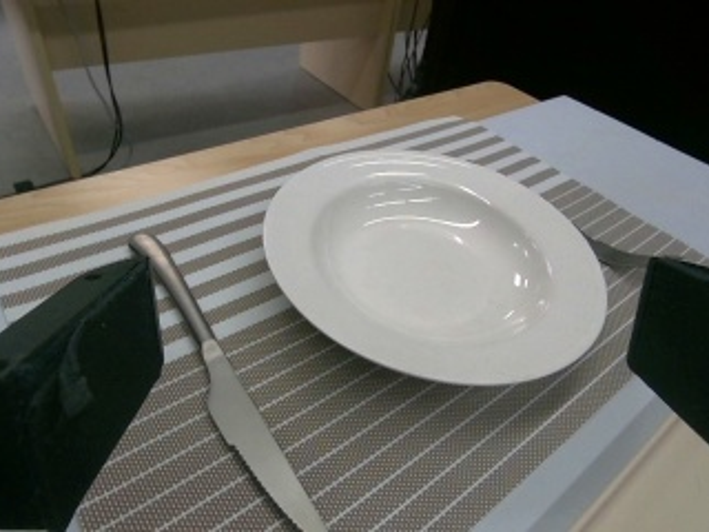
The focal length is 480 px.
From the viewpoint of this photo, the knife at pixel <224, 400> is two hundred thirty-nine millimetres away.
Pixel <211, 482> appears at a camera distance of two hundred twelve millimetres.
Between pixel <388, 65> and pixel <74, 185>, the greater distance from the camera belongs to pixel <388, 65>.
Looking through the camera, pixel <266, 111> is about two thousand thirteen millimetres away.
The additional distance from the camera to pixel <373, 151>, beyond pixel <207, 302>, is eighty-four millimetres.
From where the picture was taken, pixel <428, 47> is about one thousand five hundred fifty-three millimetres away.
